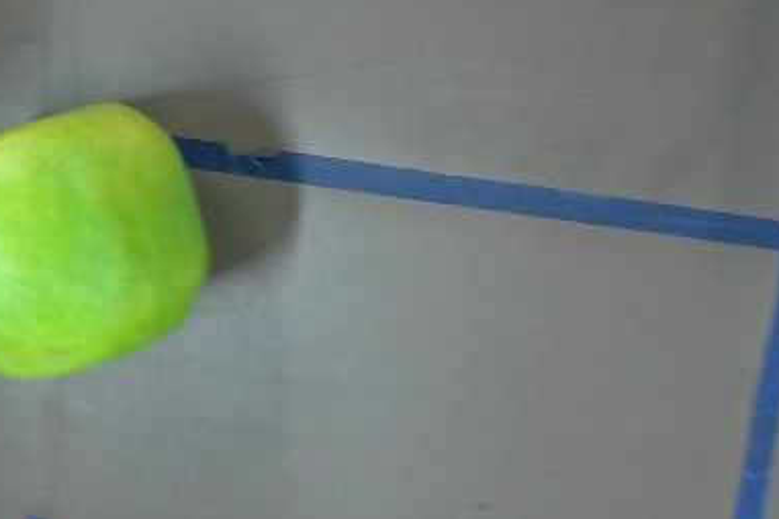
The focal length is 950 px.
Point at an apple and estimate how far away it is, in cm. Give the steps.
Pixel: (43, 242)
Opposite edges: (13, 129), (82, 368)
Span in the image = sqrt((82 - 13)^2 + (368 - 129)^2) = 249 px
Actual span: about 6.9 cm
Distance = focal length * actual span / span in the image = 950 * 6.9 / 249 = 26.3 cm
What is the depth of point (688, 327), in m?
0.32
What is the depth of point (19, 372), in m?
0.27
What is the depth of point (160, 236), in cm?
26.9
